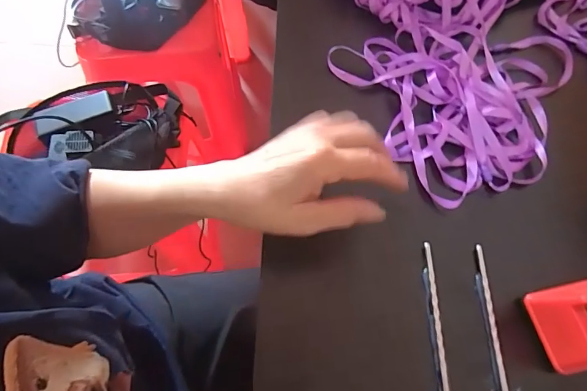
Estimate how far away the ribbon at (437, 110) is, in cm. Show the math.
Endpoints: (326, 63), (573, 63)
Real size ≈ 28.1 cm
Size in the image = 573 − 326 = 247 px
Focal length ≈ 400 px
Depth = focal length × real size / size in the image = 400 × 28.1 / 247 = 45.5 cm
